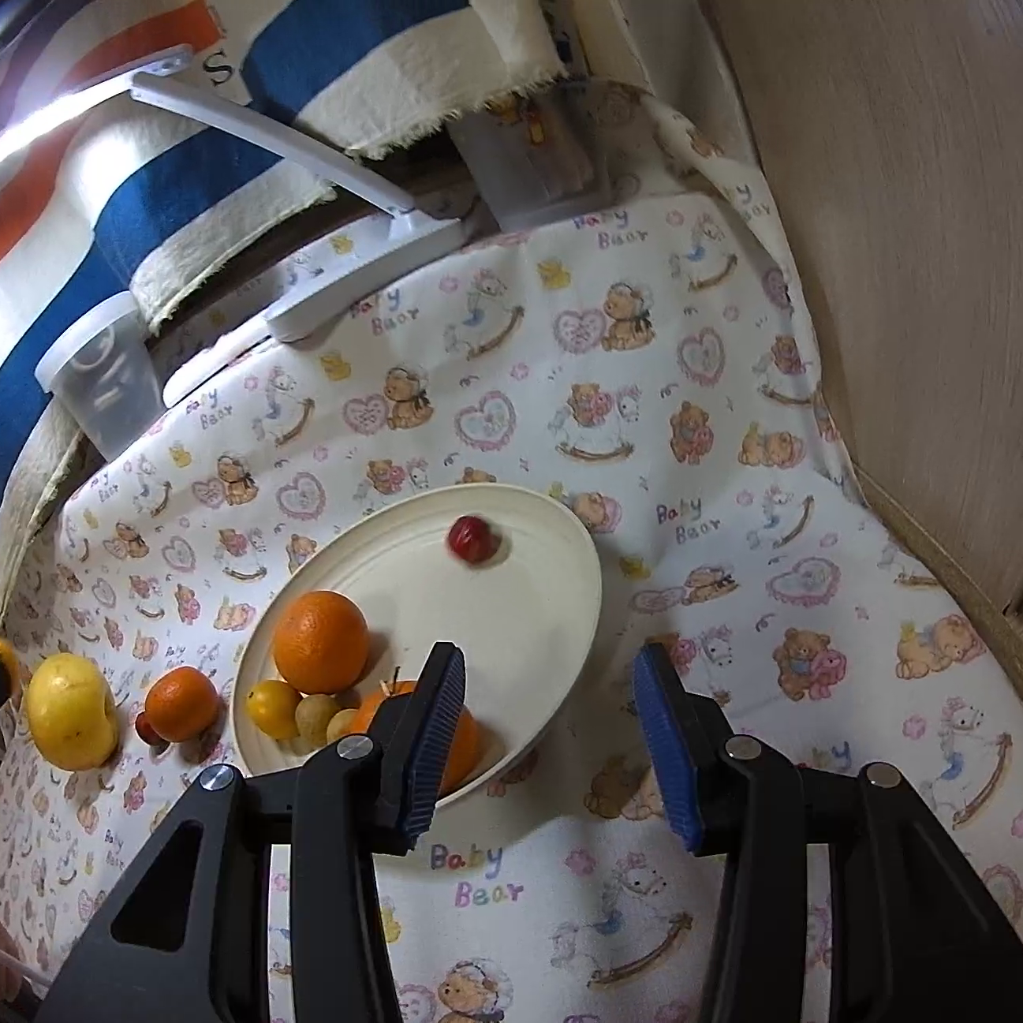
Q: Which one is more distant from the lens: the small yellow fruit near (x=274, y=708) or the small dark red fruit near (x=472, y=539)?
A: That's the small dark red fruit.
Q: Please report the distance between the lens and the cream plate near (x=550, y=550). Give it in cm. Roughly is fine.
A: The depth is 23 centimeters.
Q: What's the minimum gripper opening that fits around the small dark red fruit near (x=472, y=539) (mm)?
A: Close to 27 millimeters.
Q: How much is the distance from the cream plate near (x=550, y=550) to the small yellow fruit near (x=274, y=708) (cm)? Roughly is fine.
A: That's roughly 15 centimeters.
